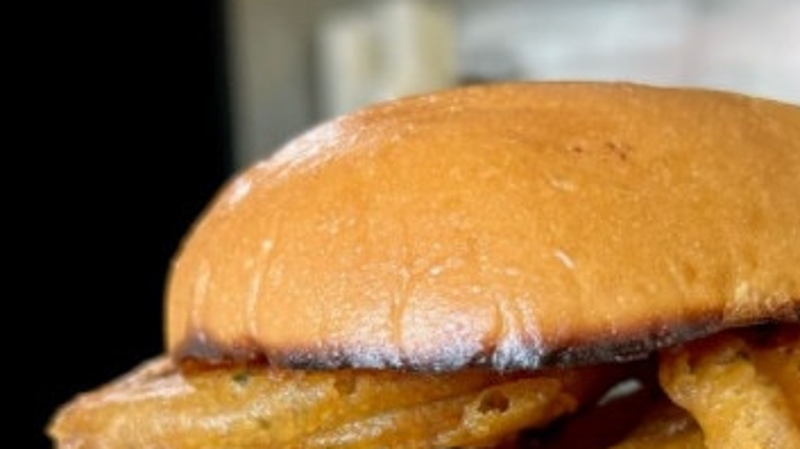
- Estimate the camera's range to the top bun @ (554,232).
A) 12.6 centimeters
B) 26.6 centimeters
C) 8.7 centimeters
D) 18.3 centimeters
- B
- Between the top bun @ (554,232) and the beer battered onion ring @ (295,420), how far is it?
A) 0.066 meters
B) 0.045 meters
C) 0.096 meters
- B
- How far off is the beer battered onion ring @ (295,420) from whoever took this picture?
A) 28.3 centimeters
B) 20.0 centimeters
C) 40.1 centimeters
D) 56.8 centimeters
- A
